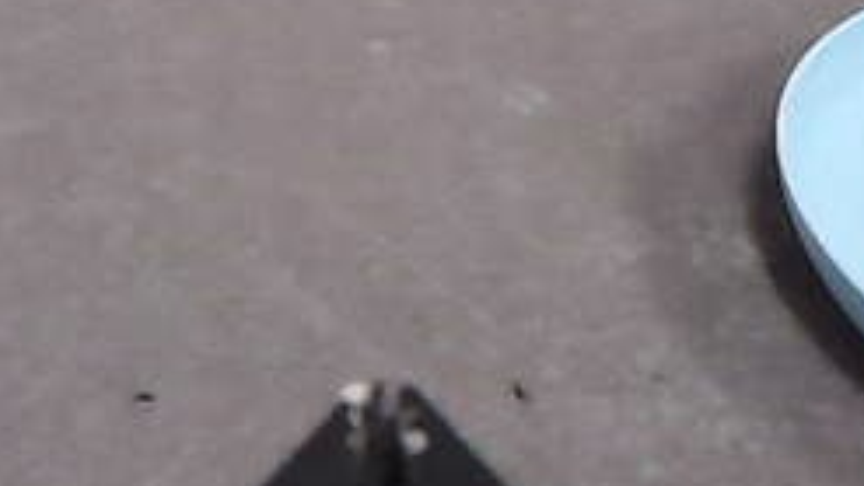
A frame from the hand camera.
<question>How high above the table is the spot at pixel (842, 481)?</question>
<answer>roughly 0.0 inches</answer>
